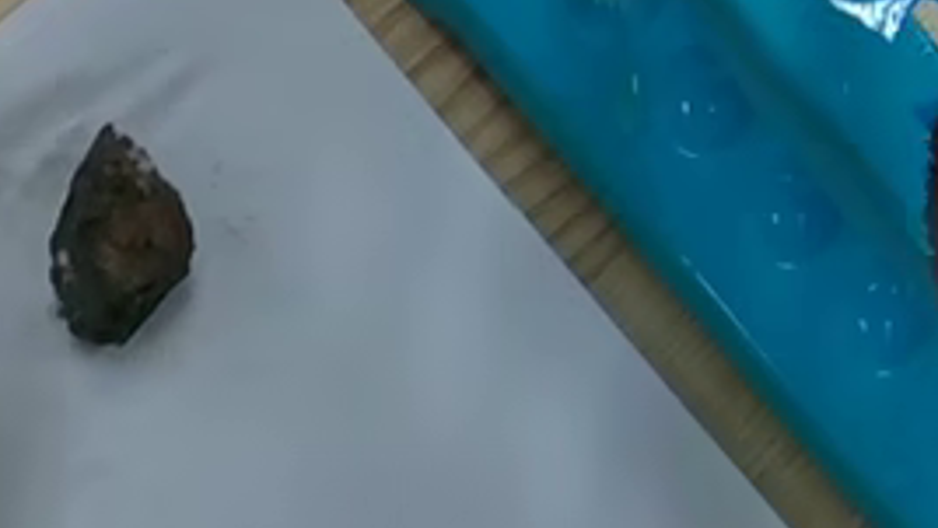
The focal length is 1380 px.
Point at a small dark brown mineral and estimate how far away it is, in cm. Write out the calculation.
Location: (124, 243)
Edge pixels: (59, 300), (162, 181)
Size in the image = √((162 − 59)² + (300 − 181)²) = 157 px
Real size ≈ 2.2 cm
Distance from the camera = focal length × real size / size in the image = 1380 × 2.2 / 157 = 19.3 cm
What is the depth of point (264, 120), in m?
0.204
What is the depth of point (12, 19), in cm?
19.6
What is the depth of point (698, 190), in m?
0.204
